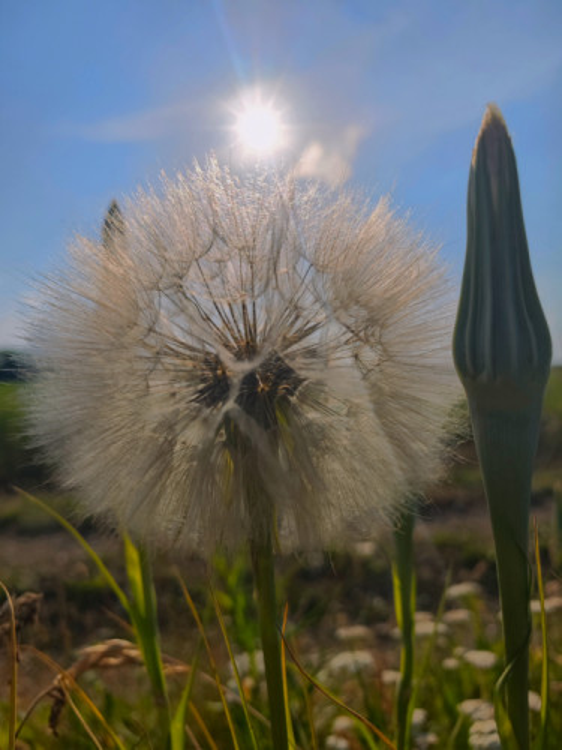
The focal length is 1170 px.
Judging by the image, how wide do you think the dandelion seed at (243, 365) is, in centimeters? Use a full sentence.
The true width of the dandelion seed at (243, 365) is 9.1 cm.

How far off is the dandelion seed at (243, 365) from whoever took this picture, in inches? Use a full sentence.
Relative to the camera, the dandelion seed at (243, 365) sits at a depth of 10.0 in.

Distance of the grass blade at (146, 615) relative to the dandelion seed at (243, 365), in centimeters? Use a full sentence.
The dandelion seed at (243, 365) and the grass blade at (146, 615) are 7.1 cm apart.

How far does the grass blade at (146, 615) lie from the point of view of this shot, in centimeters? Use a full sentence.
The grass blade at (146, 615) is at a depth of 28.2 cm.

